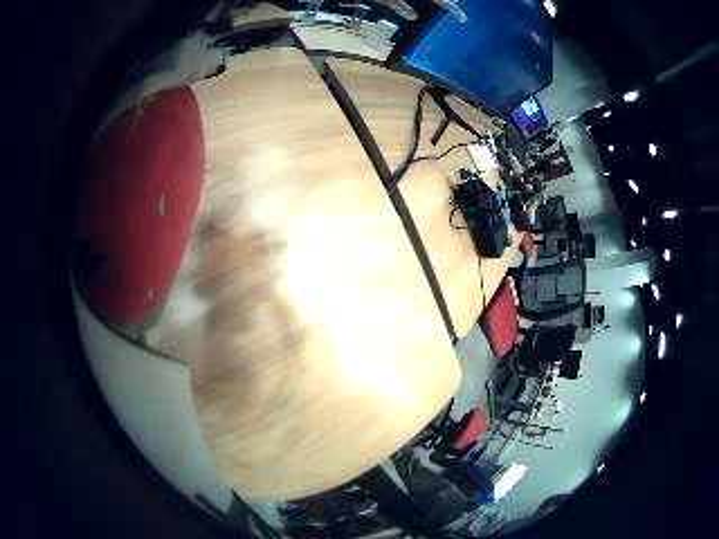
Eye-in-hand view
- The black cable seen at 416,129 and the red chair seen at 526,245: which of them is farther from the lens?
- the red chair
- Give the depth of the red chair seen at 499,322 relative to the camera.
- 814 millimeters
